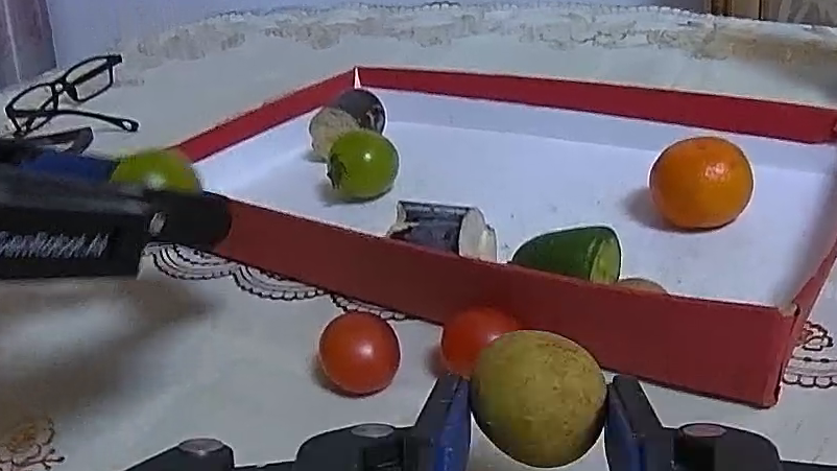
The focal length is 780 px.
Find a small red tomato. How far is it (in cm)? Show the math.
Location: (356, 348)
Edge pixels: (359, 311), (359, 395)
Apparent span = 395 - 311 = 84 px
Real span ~ 2.7 cm
Distance = focal length * real span / apparent span = 780 * 2.7 / 84 = 25.1 cm
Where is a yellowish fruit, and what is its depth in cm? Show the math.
Location: (535, 385)
Edge pixels: (528, 465), (546, 332)
Apparent span = sqrt((546 - 528)**2 + (465 - 332)**2) = 134 px
Real span ~ 2.4 cm
Distance = focal length * real span / apparent span = 780 * 2.4 / 134 = 14.0 cm
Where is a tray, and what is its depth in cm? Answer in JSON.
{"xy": [542, 155], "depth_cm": 41.7}
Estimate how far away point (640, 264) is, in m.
0.309
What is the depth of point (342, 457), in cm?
8.7
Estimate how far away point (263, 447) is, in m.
0.218
